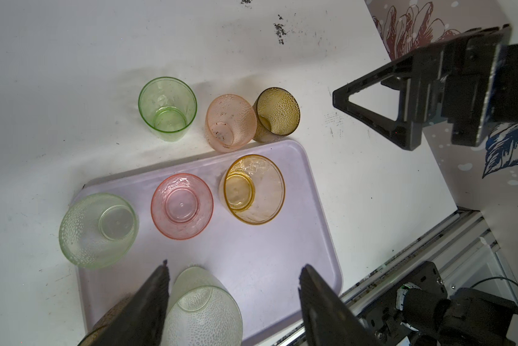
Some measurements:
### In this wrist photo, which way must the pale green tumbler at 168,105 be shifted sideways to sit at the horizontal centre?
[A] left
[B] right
[B]

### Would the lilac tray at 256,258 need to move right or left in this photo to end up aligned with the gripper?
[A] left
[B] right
[A]

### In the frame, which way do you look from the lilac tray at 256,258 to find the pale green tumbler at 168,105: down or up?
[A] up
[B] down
[A]

